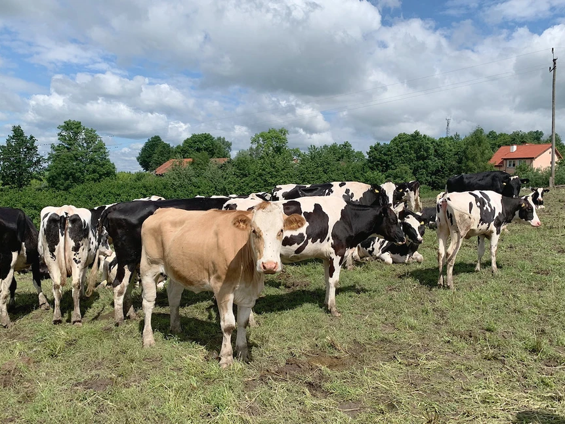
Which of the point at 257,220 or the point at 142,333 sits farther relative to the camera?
the point at 142,333

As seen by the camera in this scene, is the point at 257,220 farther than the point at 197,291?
No

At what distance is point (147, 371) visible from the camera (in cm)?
532

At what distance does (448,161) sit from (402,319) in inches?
2042

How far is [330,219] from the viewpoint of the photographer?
8.16 m

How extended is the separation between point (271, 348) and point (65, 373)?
2813 millimetres

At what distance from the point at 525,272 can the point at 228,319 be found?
25.5ft

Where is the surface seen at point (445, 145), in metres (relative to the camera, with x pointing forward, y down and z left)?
(54.93, -9.32, -22.90)

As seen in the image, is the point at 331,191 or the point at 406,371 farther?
the point at 331,191

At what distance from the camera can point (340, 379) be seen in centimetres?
496

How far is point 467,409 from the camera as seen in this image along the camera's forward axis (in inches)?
166

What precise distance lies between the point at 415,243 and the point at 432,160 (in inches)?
1802

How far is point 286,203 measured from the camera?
28.3 feet

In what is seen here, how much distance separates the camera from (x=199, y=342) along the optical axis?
6.30 metres

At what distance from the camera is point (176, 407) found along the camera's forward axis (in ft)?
14.3

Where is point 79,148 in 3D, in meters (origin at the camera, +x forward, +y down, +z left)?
(55.13, -8.75, 27.98)

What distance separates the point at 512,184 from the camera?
17.4 metres

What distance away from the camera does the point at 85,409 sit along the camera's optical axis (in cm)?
443

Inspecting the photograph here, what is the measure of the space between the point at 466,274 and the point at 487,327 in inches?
141

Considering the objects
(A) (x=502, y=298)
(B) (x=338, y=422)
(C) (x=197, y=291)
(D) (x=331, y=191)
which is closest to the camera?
(B) (x=338, y=422)

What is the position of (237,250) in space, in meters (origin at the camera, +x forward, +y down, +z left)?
(5.34, 0.52, 0.61)

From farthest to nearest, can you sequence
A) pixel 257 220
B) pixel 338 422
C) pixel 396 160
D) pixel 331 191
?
pixel 396 160 → pixel 331 191 → pixel 257 220 → pixel 338 422

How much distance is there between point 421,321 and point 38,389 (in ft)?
19.0
